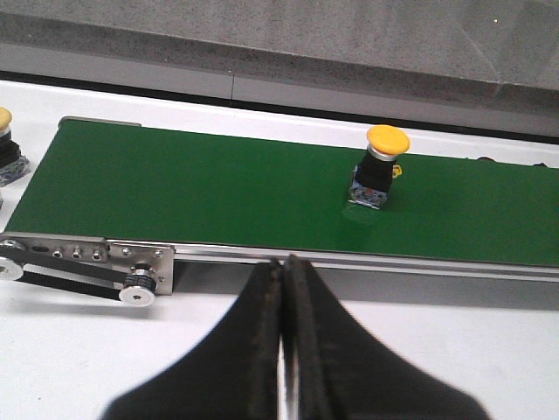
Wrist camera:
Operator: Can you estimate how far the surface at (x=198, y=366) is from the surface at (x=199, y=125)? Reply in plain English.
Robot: The surface at (x=198, y=366) lies at a distance from the surface at (x=199, y=125) of about 53.0 cm.
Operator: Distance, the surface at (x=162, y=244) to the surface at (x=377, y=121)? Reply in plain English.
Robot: The surface at (x=377, y=121) lies at a distance from the surface at (x=162, y=244) of about 42.0 cm.
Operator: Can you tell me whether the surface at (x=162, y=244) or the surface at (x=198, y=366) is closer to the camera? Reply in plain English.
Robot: For the surface at (x=162, y=244) versus the surface at (x=198, y=366), closer to the camera is the surface at (x=198, y=366).
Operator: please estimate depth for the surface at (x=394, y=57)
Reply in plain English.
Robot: From the viewpoint of this photo, the surface at (x=394, y=57) is 60.3 cm away.
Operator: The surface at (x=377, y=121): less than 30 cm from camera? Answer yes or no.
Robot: No
